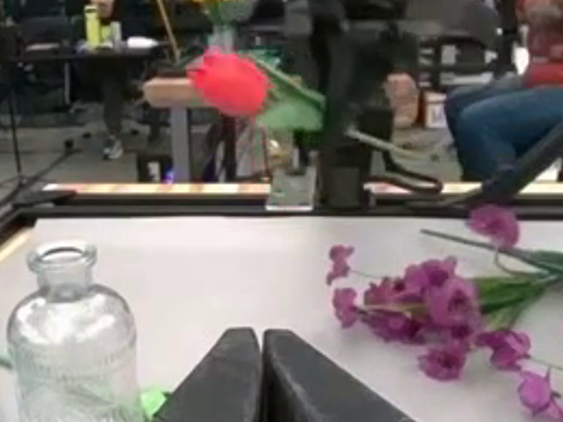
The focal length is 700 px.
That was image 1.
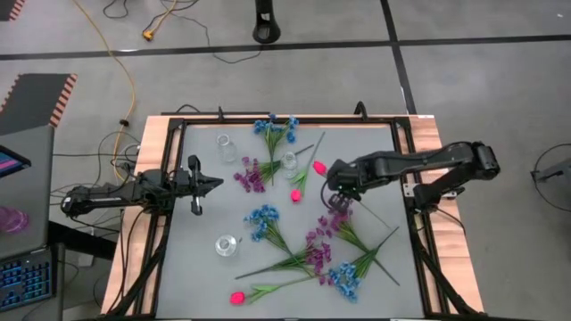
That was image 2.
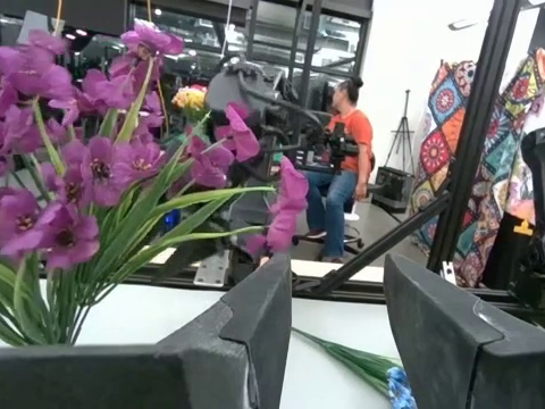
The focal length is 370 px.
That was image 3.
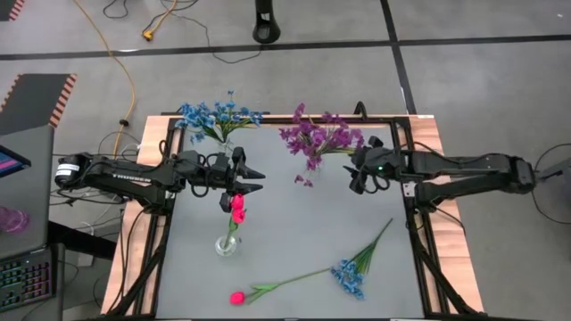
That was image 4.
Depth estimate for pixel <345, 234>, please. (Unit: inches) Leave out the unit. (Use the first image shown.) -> 28.6
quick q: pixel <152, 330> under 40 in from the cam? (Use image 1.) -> yes
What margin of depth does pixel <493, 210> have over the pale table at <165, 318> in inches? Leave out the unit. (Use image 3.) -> 81.6
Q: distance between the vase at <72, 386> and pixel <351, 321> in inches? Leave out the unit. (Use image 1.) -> 9.7
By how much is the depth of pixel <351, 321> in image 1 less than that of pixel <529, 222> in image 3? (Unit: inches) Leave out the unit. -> 71.0
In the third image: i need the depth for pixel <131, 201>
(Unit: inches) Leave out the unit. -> 9.1
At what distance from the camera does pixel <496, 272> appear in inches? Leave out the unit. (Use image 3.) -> 100.8
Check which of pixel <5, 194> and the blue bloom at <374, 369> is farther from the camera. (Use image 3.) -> blue bloom at <374, 369>
